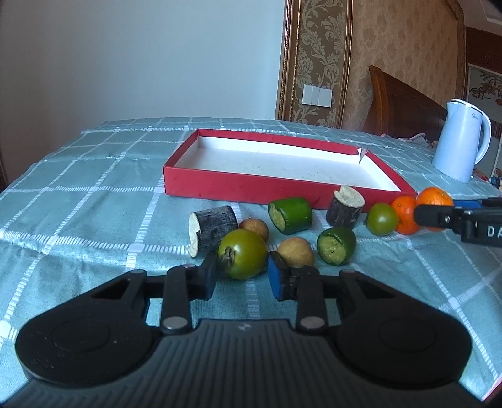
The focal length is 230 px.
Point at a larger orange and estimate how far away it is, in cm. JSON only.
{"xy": [405, 204], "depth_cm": 20.9}
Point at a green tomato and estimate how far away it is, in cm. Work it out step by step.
Position in the image: (243, 249)
Edges: (232, 230), (254, 275)
Apparent size = √((254 - 232)² + (275 - 230)²) = 50 px
Actual size ≈ 3.3 cm
Depth = focal length · actual size / apparent size = 230 · 3.3 / 50 = 15.2 cm
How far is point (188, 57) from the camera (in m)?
0.759
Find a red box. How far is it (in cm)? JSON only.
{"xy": [215, 164], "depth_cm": 33.7}
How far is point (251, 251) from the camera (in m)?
0.141
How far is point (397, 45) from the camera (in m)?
1.078
